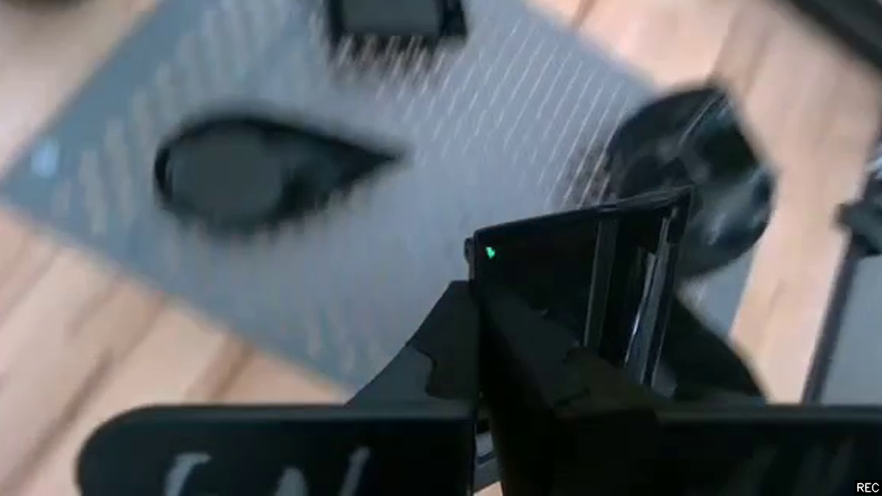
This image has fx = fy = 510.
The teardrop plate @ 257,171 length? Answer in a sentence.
Tip to tip, the teardrop plate @ 257,171 measures about 8.5 centimeters.
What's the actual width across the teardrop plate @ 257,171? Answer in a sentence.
The width of the teardrop plate @ 257,171 is 4.2 centimeters.
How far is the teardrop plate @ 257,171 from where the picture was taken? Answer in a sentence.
The teardrop plate @ 257,171 has a depth from the camera of 20.1 centimeters.
